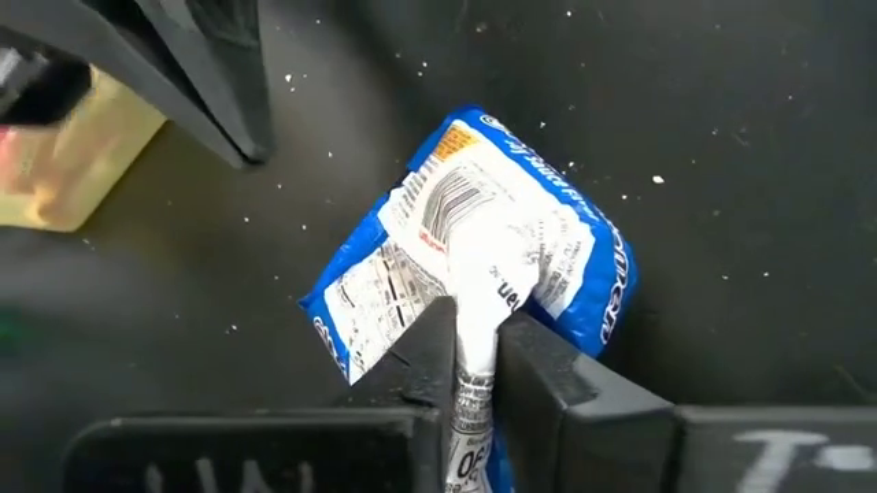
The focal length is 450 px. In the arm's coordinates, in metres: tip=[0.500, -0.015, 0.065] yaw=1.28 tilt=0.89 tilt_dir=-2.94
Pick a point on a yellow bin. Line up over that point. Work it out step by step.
Yellow bin: at (65, 159)
Going straight down, the gripper lands at: (544, 351)
Error right in the image: about -0.285 m
Error up in the image: about 0.135 m
Image right, in the arm's axes = (cos(yaw), sin(yaw)) = (cos(1.28), sin(1.28)) = (0.287, 0.958)
Image up, in the arm's axes = (-sin(yaw), cos(yaw)) = (-0.958, 0.287)
Move = error right * image right + error up * image up = -0.285 * (0.287, 0.958) + 0.135 * (-0.958, 0.287) = (-0.211, -0.234) m
Target = tip + move = (0.500, -0.015) + (-0.211, -0.234) = (0.289, -0.249) m
Distance to move = sqrt((-0.211)^2 + (-0.234)^2) = 0.315 m
Lined up already (within 0.02 m)? 0.315 >= 0.02, so no
